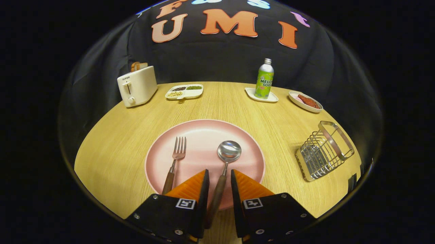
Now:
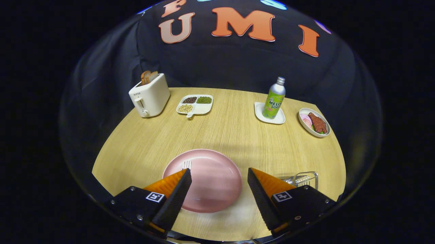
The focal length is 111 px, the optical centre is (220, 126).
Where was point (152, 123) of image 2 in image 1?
[138, 111]
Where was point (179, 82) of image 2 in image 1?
[167, 79]
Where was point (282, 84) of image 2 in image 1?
[269, 63]
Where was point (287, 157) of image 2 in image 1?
[294, 127]
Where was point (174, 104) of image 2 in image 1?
[162, 94]
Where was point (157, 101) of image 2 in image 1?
[145, 88]
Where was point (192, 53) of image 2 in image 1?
[180, 50]
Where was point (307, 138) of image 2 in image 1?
[304, 113]
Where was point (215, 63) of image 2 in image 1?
[202, 58]
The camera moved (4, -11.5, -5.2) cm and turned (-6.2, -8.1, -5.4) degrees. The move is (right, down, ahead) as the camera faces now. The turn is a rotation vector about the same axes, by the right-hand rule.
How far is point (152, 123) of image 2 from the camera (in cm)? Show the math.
Match in image 1: (138, 111)
Lens distortion: too large to triangulate
Estimated depth ≈ 41.3 cm
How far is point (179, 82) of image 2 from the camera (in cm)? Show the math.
Match in image 1: (167, 79)
Lens distortion: too large to triangulate
Estimated depth ≈ 74.4 cm
